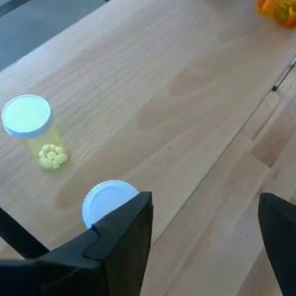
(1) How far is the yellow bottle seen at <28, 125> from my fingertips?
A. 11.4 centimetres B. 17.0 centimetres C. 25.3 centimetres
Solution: A
